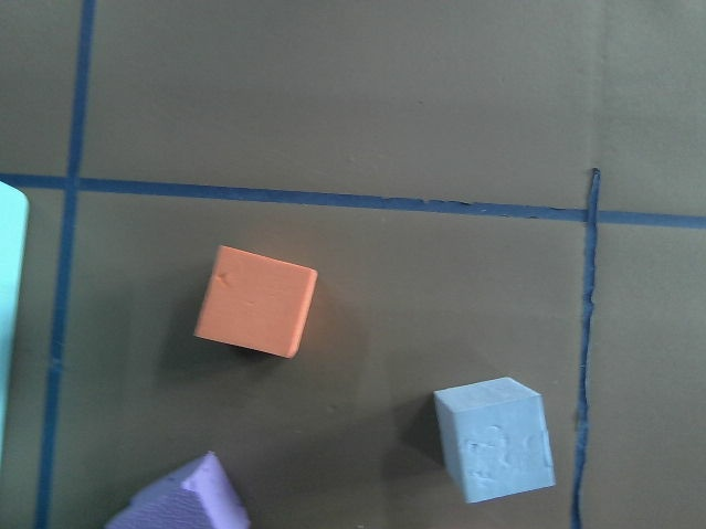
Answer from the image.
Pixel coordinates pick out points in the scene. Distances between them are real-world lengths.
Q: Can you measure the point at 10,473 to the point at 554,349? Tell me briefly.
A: Around 0.418 m, point to point.
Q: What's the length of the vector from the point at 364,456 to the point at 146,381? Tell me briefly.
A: Somewhere around 0.172 m.
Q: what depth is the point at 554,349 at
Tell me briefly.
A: Roughly 0.402 m.
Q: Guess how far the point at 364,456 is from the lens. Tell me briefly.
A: Somewhere near 0.389 m.
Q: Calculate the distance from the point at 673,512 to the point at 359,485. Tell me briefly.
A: Somewhere around 0.251 m.
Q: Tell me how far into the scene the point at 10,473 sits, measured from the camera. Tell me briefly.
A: Approximately 0.372 m.
